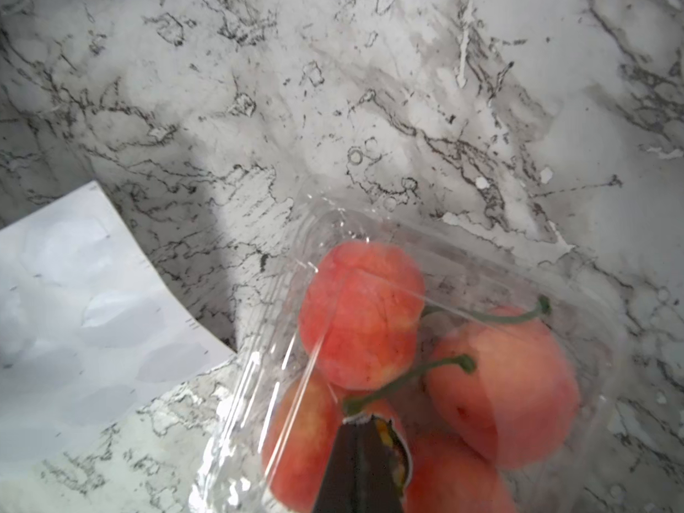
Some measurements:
- How far left or right, up or down, and forward or back must the fingertips move to reach the red fruit box at [402, 350]? Give it in cm. Format: JSON Positive means right and up and forward.
- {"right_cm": 1.1, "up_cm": 1.7, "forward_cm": 1.6}
- Which way is the thin white sticker sheet at [42, 355] from the gripper, left or right? Format: JSON
- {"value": "left"}
- Report the distance the thin white sticker sheet at [42, 355] lies ahead of the fingertips along the gripper's heading. Give it in cm. Format: JSON
- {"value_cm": 4.2}
